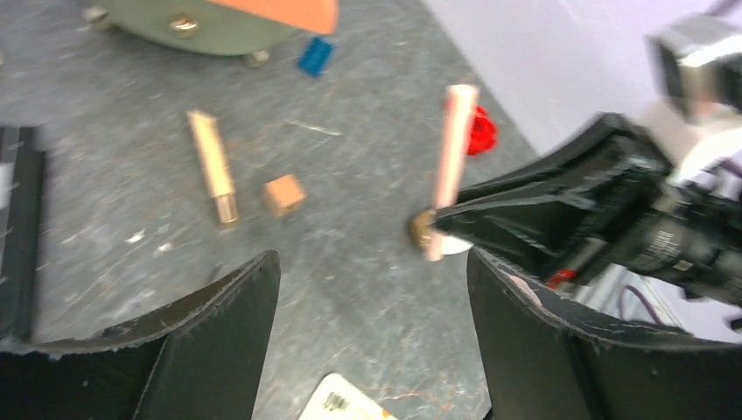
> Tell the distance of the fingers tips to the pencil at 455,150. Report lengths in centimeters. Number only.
10.4
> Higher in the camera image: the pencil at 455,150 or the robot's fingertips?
the pencil at 455,150
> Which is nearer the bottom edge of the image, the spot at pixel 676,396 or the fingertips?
the spot at pixel 676,396
